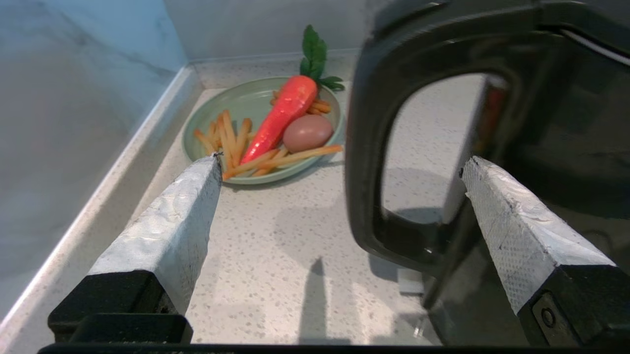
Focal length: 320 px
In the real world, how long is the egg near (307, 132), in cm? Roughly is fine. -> 6cm.
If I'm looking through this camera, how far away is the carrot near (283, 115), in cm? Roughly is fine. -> 38cm.
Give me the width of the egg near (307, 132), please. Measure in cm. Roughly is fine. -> 4cm.
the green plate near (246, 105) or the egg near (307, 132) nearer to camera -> The egg.
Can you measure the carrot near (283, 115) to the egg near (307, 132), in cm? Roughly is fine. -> 5cm.
